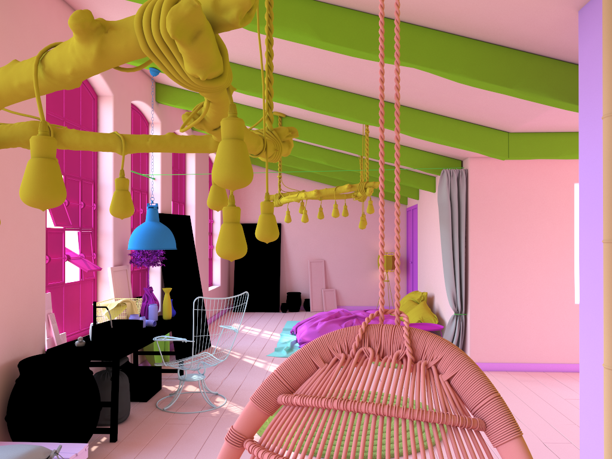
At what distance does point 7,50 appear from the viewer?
426cm

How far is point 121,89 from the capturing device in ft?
21.6

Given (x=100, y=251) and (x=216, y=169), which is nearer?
(x=216, y=169)

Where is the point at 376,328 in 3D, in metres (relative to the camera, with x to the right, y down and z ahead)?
(0.17, 0.22, 1.26)

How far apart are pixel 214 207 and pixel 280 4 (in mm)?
1937

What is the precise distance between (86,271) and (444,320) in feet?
18.9

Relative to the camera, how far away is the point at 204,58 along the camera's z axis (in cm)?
105

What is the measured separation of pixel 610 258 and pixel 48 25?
16.3 ft

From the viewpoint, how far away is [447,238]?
7390mm

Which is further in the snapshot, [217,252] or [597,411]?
[597,411]

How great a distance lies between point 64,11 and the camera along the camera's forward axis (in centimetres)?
517

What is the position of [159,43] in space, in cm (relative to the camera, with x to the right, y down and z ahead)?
(-31, -40, 111)

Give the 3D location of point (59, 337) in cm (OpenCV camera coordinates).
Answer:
(-245, 101, 526)

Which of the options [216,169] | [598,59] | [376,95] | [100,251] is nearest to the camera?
[216,169]

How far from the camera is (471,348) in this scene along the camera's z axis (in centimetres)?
727

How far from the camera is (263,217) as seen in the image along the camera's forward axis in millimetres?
2205

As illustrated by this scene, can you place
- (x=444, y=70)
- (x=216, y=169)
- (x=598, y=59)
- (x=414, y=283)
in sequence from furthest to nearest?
(x=414, y=283)
(x=444, y=70)
(x=598, y=59)
(x=216, y=169)

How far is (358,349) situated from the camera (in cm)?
124

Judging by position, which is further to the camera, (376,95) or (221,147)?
(376,95)

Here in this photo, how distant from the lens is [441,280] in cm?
907

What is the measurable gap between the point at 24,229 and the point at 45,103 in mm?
1193

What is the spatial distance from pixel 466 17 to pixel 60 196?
9.59 feet

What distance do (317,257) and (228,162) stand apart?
12186 mm
